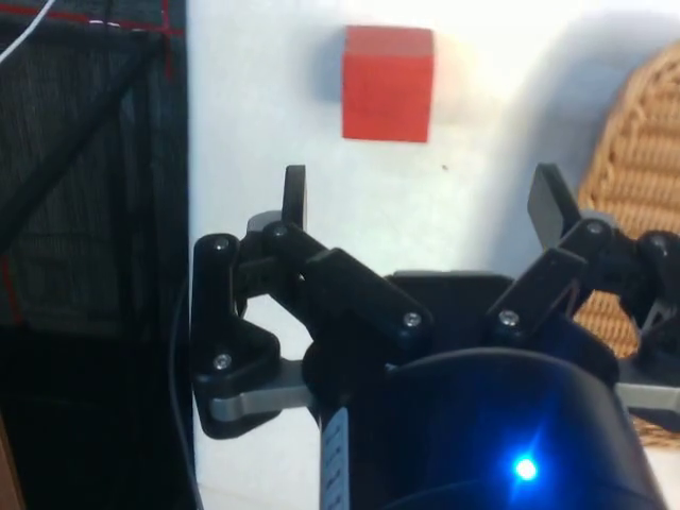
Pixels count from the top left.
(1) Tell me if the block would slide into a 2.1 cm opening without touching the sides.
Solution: No
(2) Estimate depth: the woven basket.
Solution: 42.4 cm
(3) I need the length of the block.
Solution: 6.6 cm
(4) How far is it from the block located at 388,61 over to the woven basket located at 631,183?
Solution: 19.5 cm
